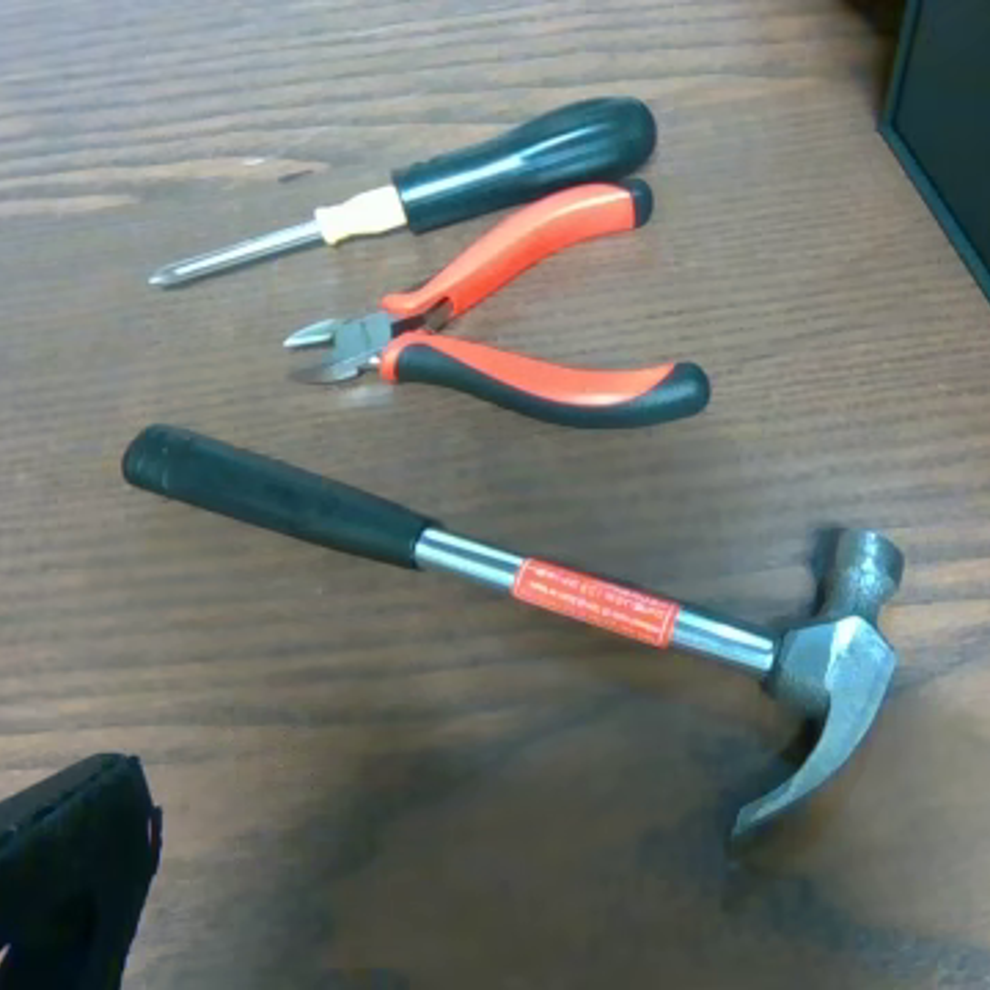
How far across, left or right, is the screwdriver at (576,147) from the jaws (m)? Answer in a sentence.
The sideways correction needed to align the end effector with the screwdriver at (576,147) is 0.005 m left.

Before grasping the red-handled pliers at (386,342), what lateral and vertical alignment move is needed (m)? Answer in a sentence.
The horizontal and vertical correction to target the red-handled pliers at (386,342) is 0.053 m left and 0.007 m up.

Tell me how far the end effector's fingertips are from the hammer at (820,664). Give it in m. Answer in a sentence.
From the end effector fingertips to the hammer at (820,664) it is 0.089 m.

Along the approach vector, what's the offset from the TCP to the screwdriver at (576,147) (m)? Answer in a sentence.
Along the gripper's pointing direction, the screwdriver at (576,147) lies ahead of the fingertips by 0.198 m.

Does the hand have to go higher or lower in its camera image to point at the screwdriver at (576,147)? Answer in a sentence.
To line up on the screwdriver at (576,147), the camera view shows the gripper should go up.

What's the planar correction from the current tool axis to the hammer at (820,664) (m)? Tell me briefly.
Shift 0.045 m right and 0.033 m down.

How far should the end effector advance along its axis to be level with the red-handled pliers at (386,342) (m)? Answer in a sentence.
Moving straight along its axis, the tool tip reaches the level of the red-handled pliers at (386,342) after 0.152 m.

